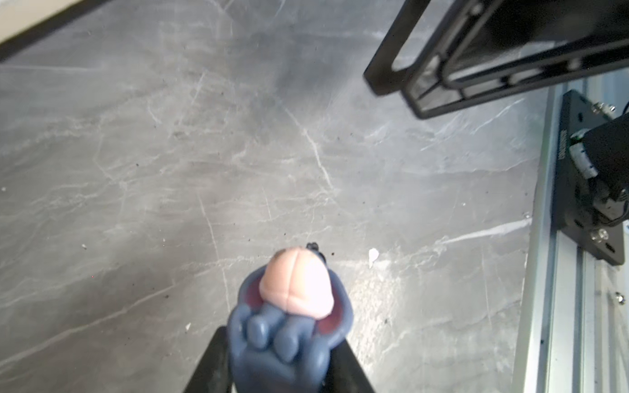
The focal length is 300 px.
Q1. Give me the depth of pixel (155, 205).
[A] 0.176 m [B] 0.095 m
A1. [A] 0.176 m

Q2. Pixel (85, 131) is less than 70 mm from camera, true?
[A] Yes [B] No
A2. [B] No

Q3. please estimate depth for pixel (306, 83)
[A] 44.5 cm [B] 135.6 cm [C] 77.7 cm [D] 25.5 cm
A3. [D] 25.5 cm

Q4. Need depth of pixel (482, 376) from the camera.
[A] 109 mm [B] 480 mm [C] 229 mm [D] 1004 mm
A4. [C] 229 mm

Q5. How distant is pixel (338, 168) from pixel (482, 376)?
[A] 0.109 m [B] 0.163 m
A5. [B] 0.163 m

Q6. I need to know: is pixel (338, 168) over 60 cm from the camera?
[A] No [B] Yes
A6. [A] No

